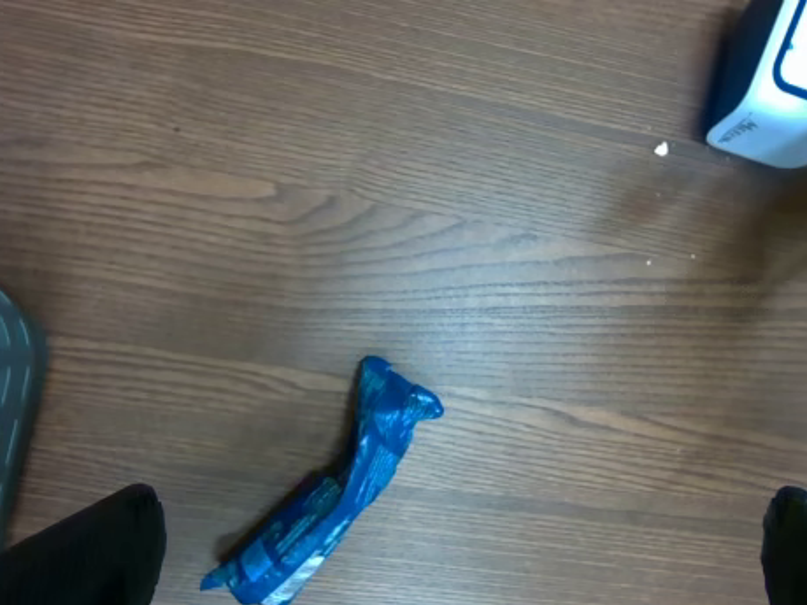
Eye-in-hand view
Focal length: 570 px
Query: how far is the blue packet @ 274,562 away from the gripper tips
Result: 29.2 cm
